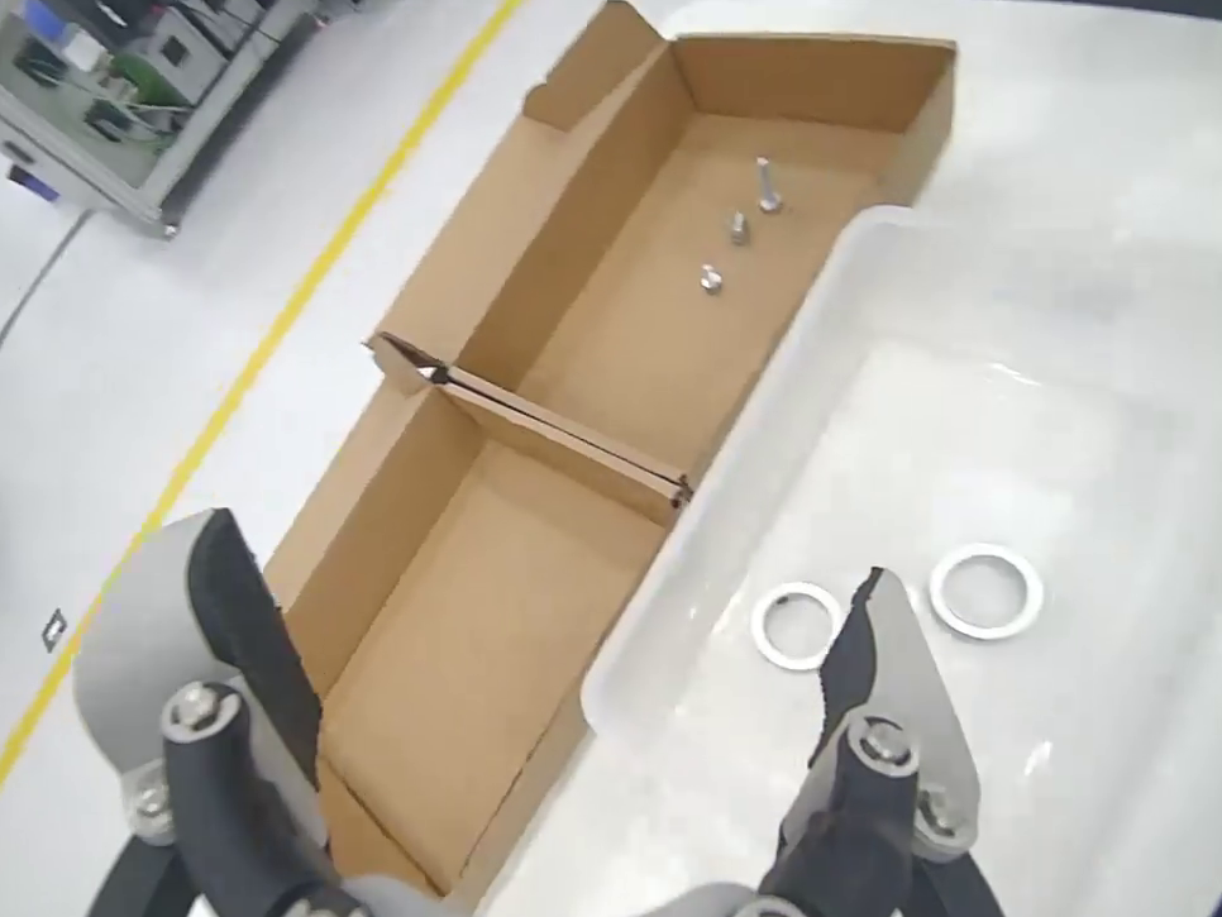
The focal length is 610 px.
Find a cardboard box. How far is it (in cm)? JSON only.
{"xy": [602, 238], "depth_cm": 49.2}
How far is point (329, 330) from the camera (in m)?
1.84
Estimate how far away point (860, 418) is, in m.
0.36
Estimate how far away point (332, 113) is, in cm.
226.0
